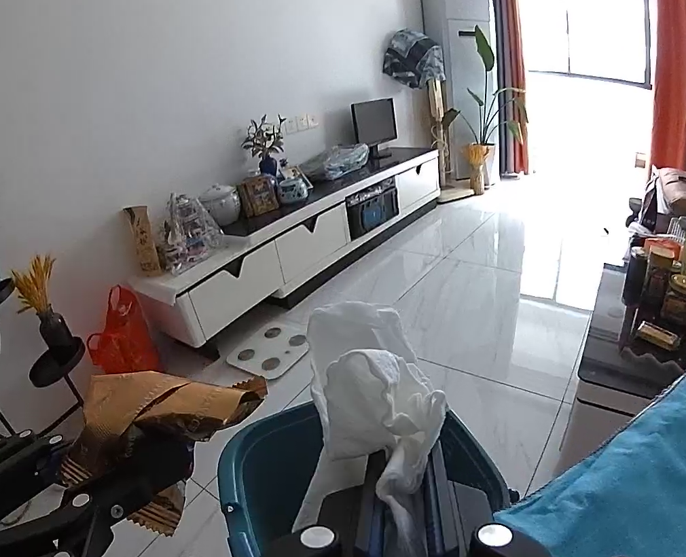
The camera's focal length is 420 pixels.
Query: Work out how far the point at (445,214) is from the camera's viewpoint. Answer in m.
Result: Roughly 2.704 m
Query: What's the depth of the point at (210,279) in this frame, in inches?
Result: Roughly 58.0 in
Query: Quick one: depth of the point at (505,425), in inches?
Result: Roughly 42.4 in
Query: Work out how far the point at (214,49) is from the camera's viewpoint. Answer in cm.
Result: Roughly 166.4 cm
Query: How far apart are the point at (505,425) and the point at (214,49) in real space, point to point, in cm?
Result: Roughly 193.3 cm
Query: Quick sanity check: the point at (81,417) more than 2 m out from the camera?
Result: Nope
